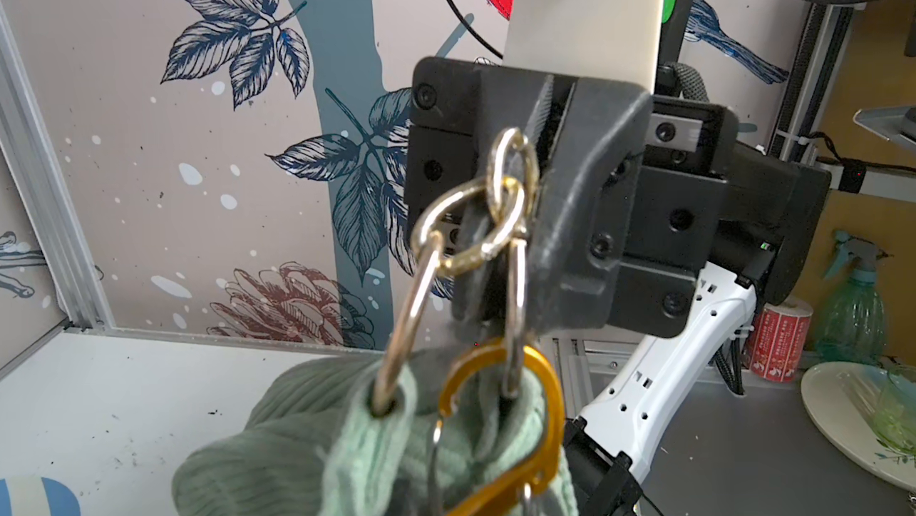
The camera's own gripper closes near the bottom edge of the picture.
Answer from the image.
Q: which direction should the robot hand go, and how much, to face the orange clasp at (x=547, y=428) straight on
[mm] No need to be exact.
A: right 12 mm and up 26 mm
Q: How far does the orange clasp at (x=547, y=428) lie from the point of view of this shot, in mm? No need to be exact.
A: 78 mm
